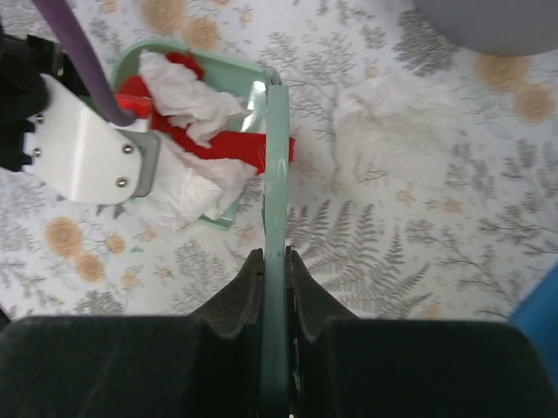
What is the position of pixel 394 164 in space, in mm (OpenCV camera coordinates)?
(98, -42, 292)

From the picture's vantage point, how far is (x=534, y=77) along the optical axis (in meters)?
0.269

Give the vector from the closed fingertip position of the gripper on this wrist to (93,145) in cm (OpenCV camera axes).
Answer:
(-9.6, -5.4, 2.9)

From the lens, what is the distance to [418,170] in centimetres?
29.0

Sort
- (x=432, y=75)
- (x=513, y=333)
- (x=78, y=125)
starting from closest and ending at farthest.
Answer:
(x=513, y=333) → (x=78, y=125) → (x=432, y=75)

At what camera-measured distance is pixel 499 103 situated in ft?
0.902

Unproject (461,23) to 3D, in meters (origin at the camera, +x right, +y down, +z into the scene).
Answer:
(0.142, -0.148, 0.264)

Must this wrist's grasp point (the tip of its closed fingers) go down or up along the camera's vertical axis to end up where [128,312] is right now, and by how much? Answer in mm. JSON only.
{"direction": "down", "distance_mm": 82}

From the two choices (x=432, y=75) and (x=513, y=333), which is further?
(x=432, y=75)

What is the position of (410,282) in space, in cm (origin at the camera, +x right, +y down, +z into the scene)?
(11.7, 6.2, 30.5)

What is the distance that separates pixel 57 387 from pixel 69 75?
0.220 meters

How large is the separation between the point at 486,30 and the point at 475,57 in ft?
0.067

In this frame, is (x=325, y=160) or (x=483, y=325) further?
(x=325, y=160)

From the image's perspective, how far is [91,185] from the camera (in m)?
0.185

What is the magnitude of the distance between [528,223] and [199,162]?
0.933 feet

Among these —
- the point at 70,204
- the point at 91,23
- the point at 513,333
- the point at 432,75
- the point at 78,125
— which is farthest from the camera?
the point at 70,204

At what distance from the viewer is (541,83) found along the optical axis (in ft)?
0.882

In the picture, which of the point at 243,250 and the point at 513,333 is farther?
the point at 243,250

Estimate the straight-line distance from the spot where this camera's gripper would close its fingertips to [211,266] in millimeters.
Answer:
192

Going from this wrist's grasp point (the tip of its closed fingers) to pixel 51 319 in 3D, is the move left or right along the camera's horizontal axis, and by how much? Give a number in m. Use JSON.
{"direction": "left", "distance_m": 0.021}

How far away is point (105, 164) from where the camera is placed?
185 millimetres

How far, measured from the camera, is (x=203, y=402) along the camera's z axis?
0.038 m

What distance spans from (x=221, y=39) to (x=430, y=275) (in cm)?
27.7

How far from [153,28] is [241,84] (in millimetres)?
96

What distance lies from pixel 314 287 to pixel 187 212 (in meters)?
0.220

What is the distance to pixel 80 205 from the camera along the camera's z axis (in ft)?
1.105

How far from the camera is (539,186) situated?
0.917 feet
